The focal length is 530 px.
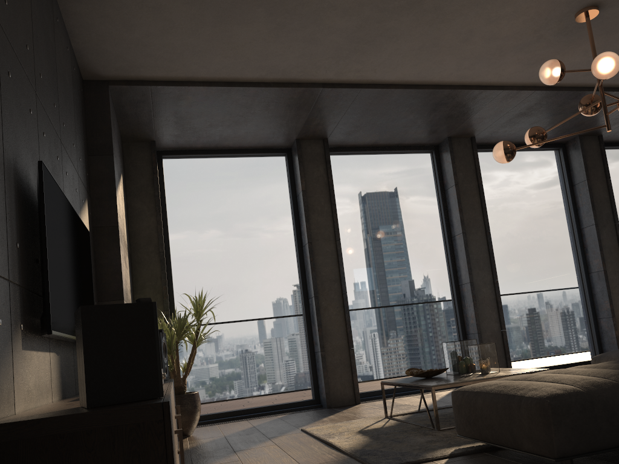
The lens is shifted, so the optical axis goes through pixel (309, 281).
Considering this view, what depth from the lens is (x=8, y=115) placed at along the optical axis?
208 centimetres

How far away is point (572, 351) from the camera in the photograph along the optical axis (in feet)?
22.4

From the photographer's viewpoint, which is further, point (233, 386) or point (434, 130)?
point (434, 130)

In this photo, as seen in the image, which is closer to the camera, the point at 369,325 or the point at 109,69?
the point at 109,69

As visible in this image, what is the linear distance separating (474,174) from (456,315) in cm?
175

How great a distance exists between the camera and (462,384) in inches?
142

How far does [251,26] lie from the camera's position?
3955 millimetres

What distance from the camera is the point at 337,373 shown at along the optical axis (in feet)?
19.0

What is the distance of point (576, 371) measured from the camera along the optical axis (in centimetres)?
276

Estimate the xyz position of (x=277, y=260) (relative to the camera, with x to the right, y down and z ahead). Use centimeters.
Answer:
(-37, -23, 608)

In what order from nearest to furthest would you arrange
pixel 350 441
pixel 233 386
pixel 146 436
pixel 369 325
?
pixel 146 436
pixel 350 441
pixel 233 386
pixel 369 325

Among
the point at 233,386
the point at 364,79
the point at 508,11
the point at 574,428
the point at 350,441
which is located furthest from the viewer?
the point at 233,386

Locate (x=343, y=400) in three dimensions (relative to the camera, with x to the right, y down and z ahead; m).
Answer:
(0.37, 1.29, 5.75)

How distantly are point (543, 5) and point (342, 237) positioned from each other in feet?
10.1

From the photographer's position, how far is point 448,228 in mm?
6624

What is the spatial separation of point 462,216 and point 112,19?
431 centimetres

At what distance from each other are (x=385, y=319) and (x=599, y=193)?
11.1 ft

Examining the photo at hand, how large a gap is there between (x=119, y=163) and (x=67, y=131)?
1.52 meters

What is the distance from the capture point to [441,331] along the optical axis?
644cm

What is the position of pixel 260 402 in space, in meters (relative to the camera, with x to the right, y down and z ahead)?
(-0.53, 1.32, 5.80)

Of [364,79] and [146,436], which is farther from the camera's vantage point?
[364,79]

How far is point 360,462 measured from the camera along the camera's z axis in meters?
2.96

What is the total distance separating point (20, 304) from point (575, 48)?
498 centimetres
